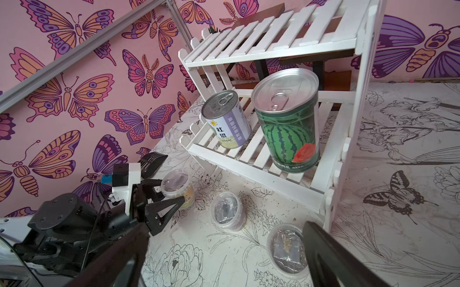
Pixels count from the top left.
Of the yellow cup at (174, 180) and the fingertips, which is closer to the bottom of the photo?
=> the fingertips
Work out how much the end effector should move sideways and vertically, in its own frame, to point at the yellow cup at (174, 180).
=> left: 0.122 meters, down: 0.156 meters
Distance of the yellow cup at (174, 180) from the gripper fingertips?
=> 0.306 meters
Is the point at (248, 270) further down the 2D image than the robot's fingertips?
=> yes
